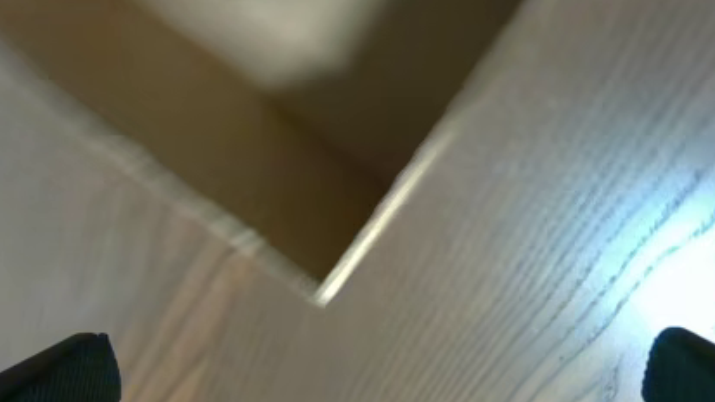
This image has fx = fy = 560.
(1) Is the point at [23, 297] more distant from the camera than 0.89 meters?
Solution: No
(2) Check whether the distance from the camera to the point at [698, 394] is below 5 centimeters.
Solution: No
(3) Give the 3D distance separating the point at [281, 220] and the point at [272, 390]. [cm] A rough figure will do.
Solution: 17
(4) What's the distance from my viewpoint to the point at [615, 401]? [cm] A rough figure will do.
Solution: 26
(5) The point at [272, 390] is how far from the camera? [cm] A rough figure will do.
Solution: 33
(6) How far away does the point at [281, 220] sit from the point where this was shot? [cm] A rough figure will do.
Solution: 20
